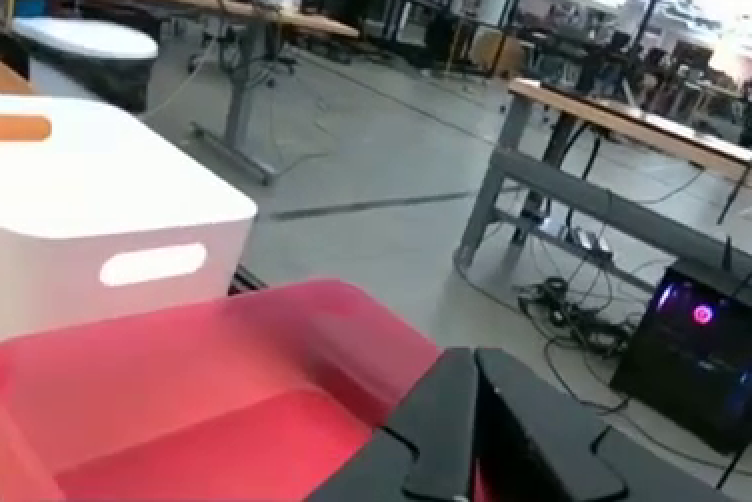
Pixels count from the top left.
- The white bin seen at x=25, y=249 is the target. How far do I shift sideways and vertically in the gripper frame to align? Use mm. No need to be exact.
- Left: 177 mm, down: 37 mm
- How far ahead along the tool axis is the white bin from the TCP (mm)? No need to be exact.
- 167 mm
